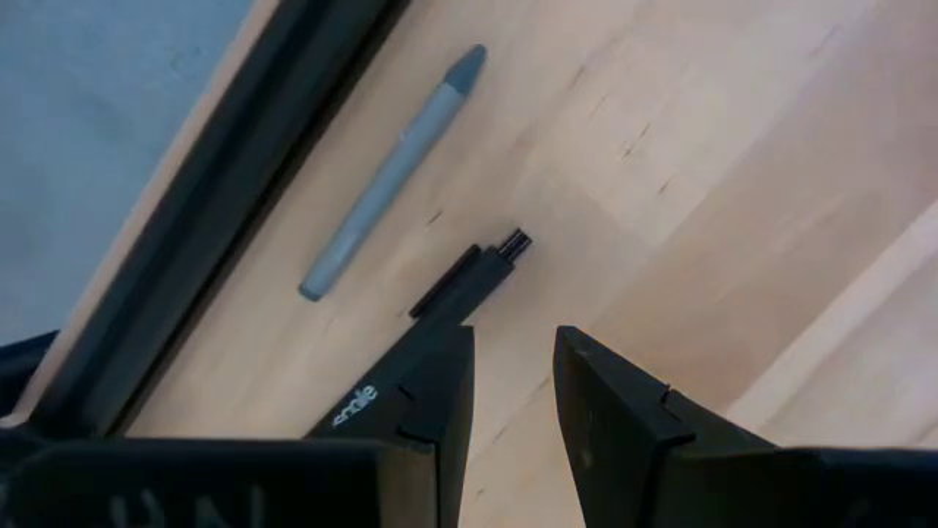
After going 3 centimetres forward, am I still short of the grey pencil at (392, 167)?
Yes
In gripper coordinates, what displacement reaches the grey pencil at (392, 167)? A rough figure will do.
Left by 3 centimetres / up by 4 centimetres / forward by 4 centimetres
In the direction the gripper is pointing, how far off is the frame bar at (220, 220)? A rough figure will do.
3 centimetres
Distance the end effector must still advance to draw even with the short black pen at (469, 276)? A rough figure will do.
3 centimetres
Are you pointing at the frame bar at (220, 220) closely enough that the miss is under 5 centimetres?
No
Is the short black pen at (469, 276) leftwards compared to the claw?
Yes
